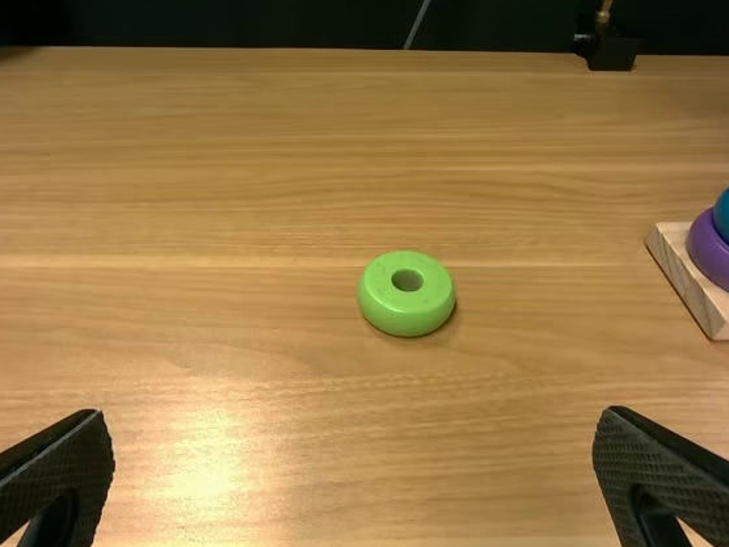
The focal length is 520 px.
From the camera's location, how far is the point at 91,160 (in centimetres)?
38.6

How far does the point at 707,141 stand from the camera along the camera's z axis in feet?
1.449

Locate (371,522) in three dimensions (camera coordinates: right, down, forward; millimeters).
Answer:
(3, 98, 204)

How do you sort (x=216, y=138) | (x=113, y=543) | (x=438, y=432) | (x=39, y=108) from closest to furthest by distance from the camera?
(x=113, y=543) → (x=438, y=432) → (x=216, y=138) → (x=39, y=108)

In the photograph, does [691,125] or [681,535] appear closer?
[681,535]

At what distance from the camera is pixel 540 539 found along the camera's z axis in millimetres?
202

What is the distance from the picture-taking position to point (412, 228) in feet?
1.114

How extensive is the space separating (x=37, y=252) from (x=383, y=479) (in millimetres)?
251

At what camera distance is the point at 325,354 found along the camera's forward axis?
10.34 inches

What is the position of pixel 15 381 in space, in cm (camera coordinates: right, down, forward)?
(-17.0, 5.2, 24.3)

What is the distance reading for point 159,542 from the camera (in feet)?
0.638

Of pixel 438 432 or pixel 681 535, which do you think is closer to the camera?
pixel 681 535

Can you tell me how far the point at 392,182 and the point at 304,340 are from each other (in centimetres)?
15.8

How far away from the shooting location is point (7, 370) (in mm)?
247

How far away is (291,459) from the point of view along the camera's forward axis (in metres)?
0.221

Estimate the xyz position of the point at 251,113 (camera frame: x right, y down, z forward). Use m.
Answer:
(-0.101, -0.143, 0.450)

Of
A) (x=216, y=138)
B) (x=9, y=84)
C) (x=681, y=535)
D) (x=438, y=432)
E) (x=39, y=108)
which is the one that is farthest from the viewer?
(x=9, y=84)

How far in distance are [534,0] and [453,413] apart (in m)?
0.507

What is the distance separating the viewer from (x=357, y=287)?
0.915 ft

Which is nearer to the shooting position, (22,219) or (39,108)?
(22,219)

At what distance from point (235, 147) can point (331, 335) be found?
0.682 ft

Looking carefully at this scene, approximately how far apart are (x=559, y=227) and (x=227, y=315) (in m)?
0.222

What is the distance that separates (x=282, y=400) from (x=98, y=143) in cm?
29.3
